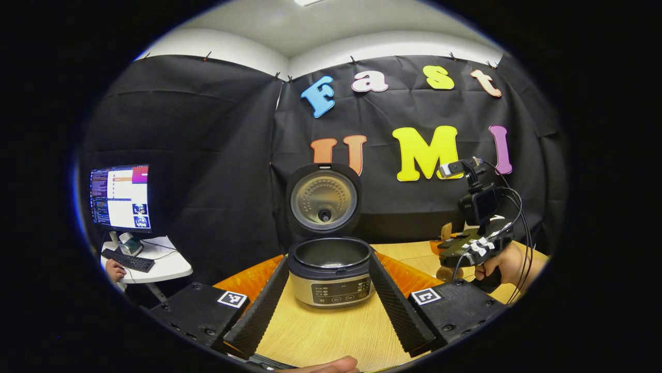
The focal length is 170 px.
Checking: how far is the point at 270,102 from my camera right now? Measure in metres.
0.956 m.
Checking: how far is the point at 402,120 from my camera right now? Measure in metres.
0.677 m.
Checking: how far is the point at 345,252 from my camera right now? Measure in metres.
0.411 m.
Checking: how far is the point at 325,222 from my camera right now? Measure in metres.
0.470 m.
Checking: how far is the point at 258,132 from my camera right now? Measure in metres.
0.911 m.
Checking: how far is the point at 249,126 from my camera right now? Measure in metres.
0.862 m.
